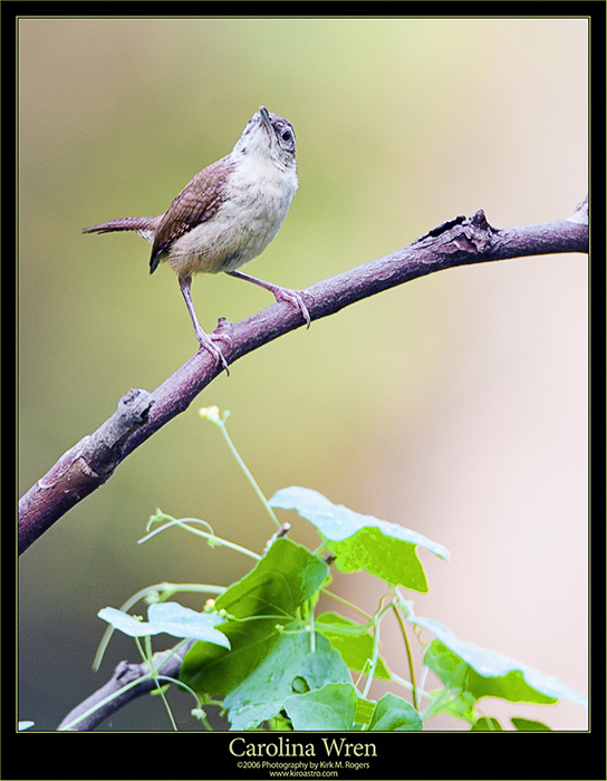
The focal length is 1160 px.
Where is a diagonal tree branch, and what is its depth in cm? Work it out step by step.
Pixel: (265, 330)
Edge pixels: (19, 504), (586, 196)
Size in pixels = √((586 - 19)² + (504 - 196)²) = 645 px
True size ≈ 27.2 cm
Depth = focal length · true size / size in pixels = 1160 · 27.2 / 645 = 48.9 cm
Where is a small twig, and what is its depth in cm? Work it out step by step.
Pixel: (118, 683)
Edge pixels: (57, 729), (193, 643)
Size in pixels = √((193 - 57)² + (729 - 643)²) = 161 px
True size ≈ 6.2 cm
Depth = focal length · true size / size in pixels = 1160 · 6.2 / 161 = 44.7 cm
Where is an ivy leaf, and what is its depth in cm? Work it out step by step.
Pixel: (362, 539)
Edge pixels: (275, 494), (424, 572)
Size in pixels = √((424 - 275)² + (572 - 494)²) = 168 px
True size ≈ 6.3 cm
Depth = focal length · true size / size in pixels = 1160 · 6.3 / 168 = 43.5 cm
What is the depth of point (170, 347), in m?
0.65
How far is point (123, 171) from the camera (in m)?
0.62
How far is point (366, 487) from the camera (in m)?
0.64
